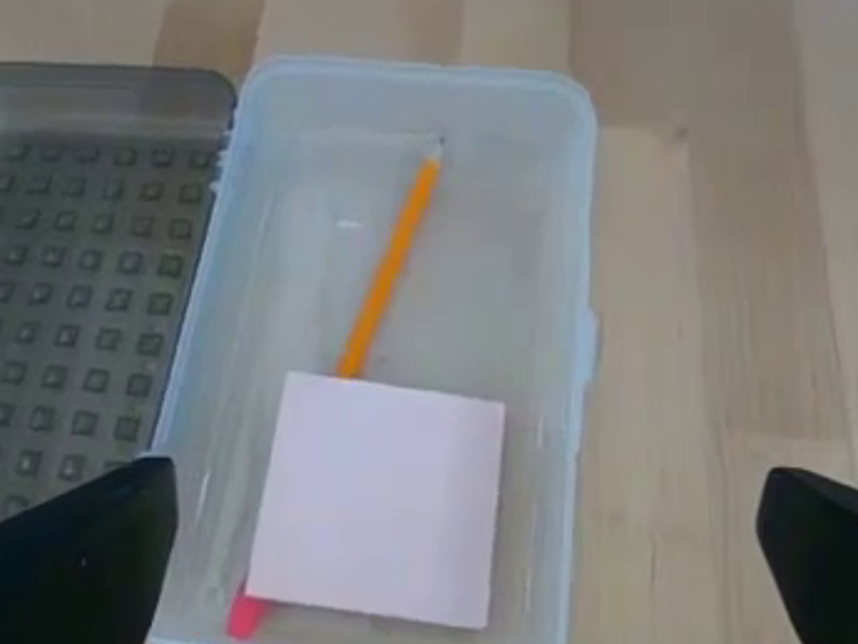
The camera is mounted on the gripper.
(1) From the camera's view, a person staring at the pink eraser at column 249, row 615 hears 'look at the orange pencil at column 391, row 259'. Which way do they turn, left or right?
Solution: right
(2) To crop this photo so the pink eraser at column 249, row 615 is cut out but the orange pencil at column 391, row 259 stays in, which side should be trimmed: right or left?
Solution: left
